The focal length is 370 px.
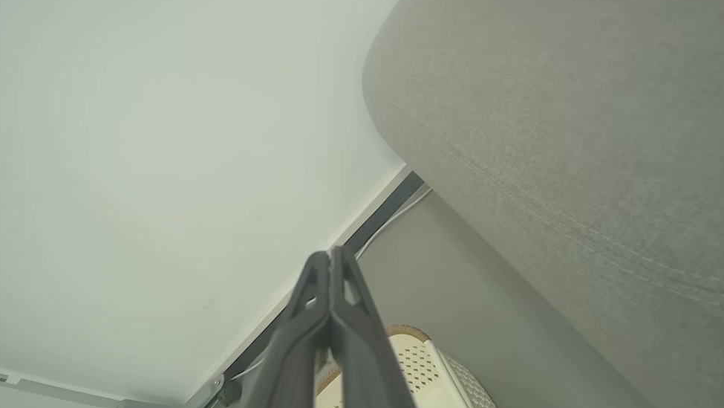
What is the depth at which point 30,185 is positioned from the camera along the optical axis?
1.951ft

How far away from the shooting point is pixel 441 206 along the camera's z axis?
2.575 ft

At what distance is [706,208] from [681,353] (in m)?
0.065

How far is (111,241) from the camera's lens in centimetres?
69.7

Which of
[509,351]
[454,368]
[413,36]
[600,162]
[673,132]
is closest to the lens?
[673,132]

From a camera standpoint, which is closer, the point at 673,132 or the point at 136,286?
the point at 673,132

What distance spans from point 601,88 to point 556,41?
0.175 feet

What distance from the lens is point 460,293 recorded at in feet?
2.142

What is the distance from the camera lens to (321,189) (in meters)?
0.804

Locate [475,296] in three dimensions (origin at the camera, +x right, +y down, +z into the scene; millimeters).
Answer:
(189, 156, 629)

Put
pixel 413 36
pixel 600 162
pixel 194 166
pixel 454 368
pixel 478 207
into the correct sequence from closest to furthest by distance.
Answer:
1. pixel 600 162
2. pixel 478 207
3. pixel 413 36
4. pixel 454 368
5. pixel 194 166

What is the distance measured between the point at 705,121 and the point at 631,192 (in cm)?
3.7

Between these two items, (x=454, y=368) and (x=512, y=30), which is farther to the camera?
(x=454, y=368)

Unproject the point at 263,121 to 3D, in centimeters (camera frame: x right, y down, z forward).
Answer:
(-18.9, -15.6, 68.5)

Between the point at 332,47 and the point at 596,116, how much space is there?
549 mm

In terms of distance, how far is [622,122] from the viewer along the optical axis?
0.185 m

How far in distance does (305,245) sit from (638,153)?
75.2 centimetres

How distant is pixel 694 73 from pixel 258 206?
713 millimetres

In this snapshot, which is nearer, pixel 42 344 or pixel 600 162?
pixel 600 162

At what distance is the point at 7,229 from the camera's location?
615 mm

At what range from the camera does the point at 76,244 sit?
676mm

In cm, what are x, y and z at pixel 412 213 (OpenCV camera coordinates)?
(11.1, 2.3, 85.1)

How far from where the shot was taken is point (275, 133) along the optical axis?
70.5 centimetres
